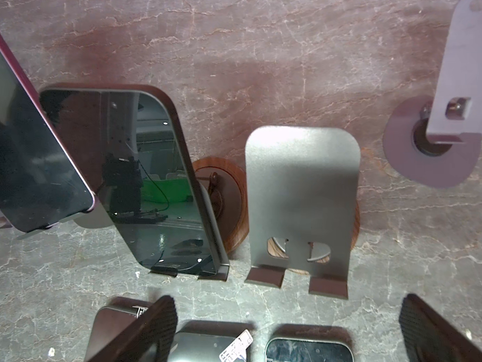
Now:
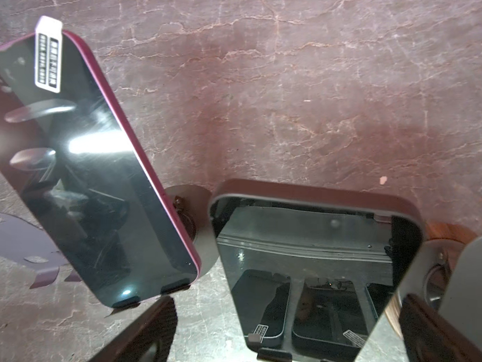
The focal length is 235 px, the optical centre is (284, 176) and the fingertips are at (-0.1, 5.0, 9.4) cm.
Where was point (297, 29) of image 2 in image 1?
[209, 19]
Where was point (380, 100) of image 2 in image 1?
[270, 72]
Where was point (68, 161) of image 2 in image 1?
out of view
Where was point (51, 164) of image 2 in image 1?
out of view
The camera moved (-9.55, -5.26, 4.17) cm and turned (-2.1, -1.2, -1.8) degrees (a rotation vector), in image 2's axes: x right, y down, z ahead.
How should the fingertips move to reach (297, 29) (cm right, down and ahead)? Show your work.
Match in image 1: (209, 19)
Lens distortion: small
Corrected for the turn = (209, 19) rotated by (2.1, 1.2, 1.8) degrees = (218, 5)
Shift in x = 218 - 297 = -79 px
Pixels from centre = 218 - 284 = -66 px
Depth = (focal length × move right - pixels from centre × move ahead) / shift = (235 × (-9.55) - (-66) × 4.17) / (-79) = (-2244.25 - (-275.22)) / (-79) = -1969.03 / (-79) = 24.9 cm
Right of the camera ≈ 1.3 cm
Down from the camera ≈ -14.6 cm
Offset = (right, down, depth) - fingertips = (1.3, -14.6, 24.9) - (-0.1, 5.0, 9.4) = (1.4, -19.6, 15.5) cm
Between the fingers? no
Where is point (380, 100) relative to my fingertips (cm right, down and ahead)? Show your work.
Match in image 1: (270, 72)
Lens distortion: small
Corrected for the turn = (270, 72) rotated by (2.1, 1.2, 1.8) degrees = (278, 61)
Shift in x = 278 - 380 = -102 px
Pixels from centre = 278 - 284 = -6 px
Depth = (focal length × move right - pixels from centre × move ahead) / shift = (235 × (-9.55) - (-6) × 4.17) / (-102) = (-2244.25 - (-25.02)) / (-102) = -2219.23 / (-102) = 21.8 cm
Right of the camera ≈ 8.9 cm
Down from the camera ≈ -6.6 cm
Offset = (right, down, depth) - fingertips = (8.9, -6.6, 21.8) - (-0.1, 5.0, 9.4) = (9.0, -11.6, 12.4) cm
Between the fingers? no
